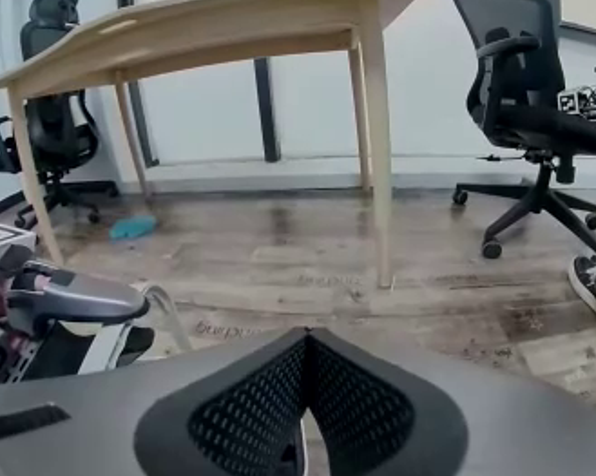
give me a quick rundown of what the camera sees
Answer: It's a low view of an indoor room with a wood-look floor and a light wooden table. Black wheeled office chairs stand on the left and right, and a blue item lies on the floor near the left one. The gripper's dark textured fingers are at the bottom, with some grey and black equipment at the lower left.
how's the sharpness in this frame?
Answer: A bit soft
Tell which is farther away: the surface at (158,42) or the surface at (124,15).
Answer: The surface at (158,42).
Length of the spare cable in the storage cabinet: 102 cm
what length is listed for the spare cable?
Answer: The spare cable is listed as 102 cm long.
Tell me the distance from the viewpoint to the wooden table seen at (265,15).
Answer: 16.8 in.
